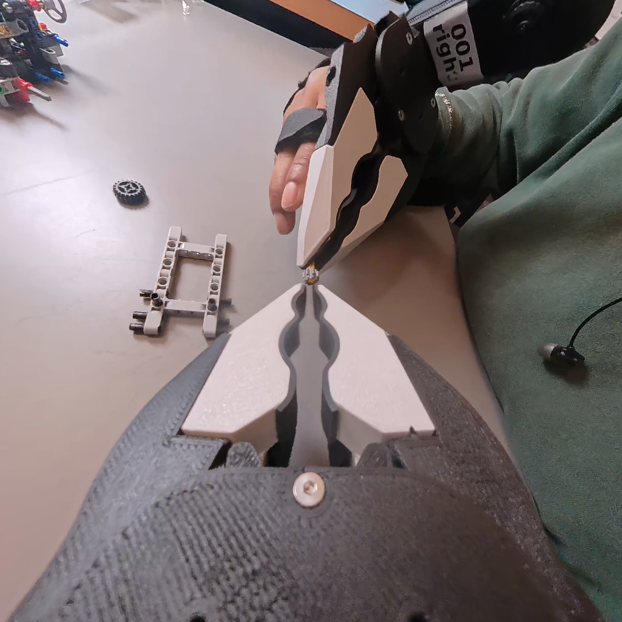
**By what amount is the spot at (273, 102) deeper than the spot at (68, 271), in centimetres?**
18.0 cm

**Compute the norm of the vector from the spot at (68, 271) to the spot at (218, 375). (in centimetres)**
15.7 cm

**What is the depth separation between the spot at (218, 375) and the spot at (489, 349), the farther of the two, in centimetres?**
14.4 cm

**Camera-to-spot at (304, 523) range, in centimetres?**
4.6 cm

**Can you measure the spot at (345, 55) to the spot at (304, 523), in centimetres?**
19.2 cm

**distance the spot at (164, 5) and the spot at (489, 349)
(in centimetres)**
62.0 cm

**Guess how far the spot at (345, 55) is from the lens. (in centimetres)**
13.5 cm

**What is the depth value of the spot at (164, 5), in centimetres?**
37.9 cm

